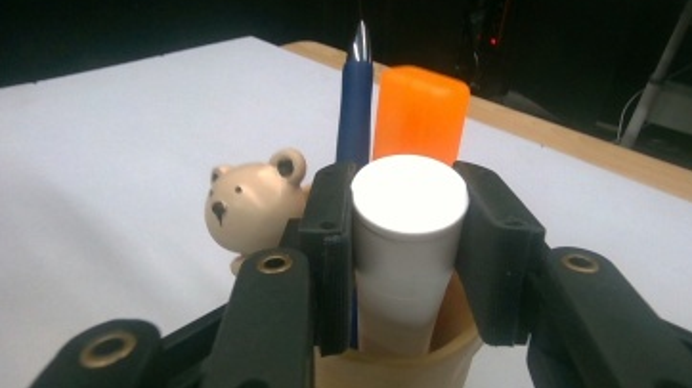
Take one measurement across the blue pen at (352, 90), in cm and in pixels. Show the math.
Real size ≈ 1.1 cm
Edges: (340, 90), (371, 92)
Apparent size = √((371 - 340)² + (92 - 90)²) = 31 px
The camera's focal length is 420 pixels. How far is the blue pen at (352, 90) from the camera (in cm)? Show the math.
Depth = focal length × real size / apparent size = 420 × 1.1 / 31 = 14.9 cm
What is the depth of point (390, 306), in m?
0.088
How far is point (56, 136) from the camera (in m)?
0.313
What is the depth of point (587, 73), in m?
1.581
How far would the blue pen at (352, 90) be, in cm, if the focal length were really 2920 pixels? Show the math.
Depth = focal length × real size / apparent size = 2920 × 1.1 / 31 = 103.6 cm
